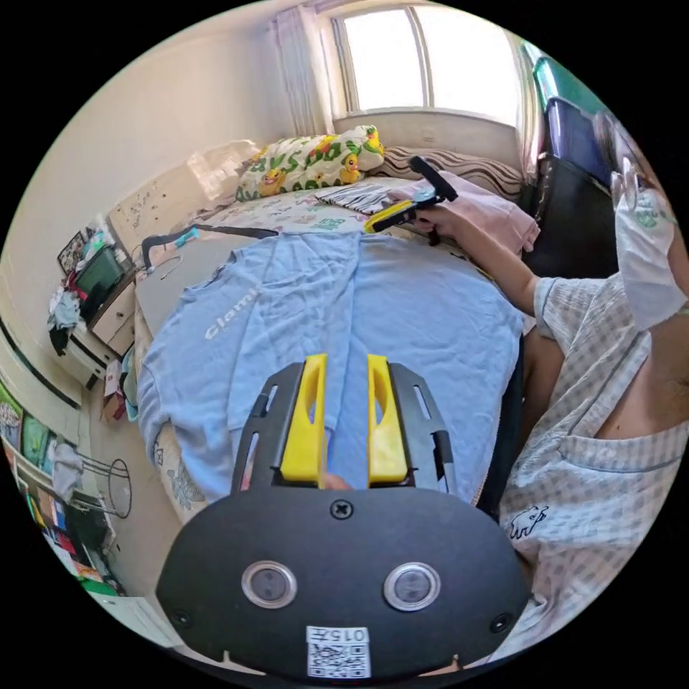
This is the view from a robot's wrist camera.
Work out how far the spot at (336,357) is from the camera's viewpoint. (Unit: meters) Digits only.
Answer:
0.256
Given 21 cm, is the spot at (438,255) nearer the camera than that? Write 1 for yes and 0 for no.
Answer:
0
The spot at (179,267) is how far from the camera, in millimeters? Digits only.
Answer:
632
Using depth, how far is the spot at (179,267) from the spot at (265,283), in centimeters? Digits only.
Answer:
64.0
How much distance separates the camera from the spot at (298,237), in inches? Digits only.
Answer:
19.2
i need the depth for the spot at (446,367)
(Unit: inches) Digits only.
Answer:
9.0
